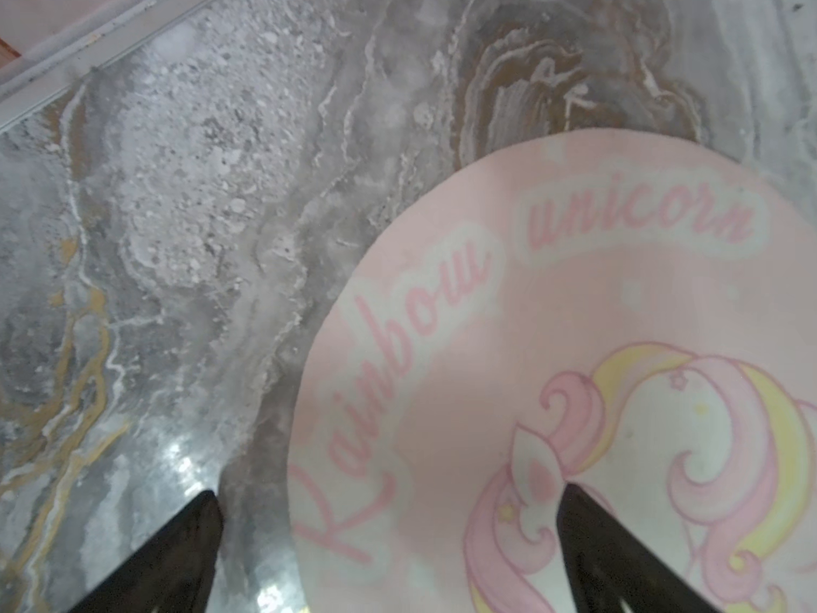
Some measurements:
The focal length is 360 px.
Question: Which way is the coaster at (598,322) from the fingertips, left or right, and how far, in centimetres? Reply in plain English.
Answer: Looks like 6 cm to the right.

Question: Determine if the end effector, advanced 4.7 cm along its pointing direction, would still be short of the coaster. Answer yes or no.
Answer: no

Question: Homework: in the wrist camera image, how far above or below the gripper axis is the coaster, in centimetres? Reply in plain English.
Answer: Jog 4 cm up.

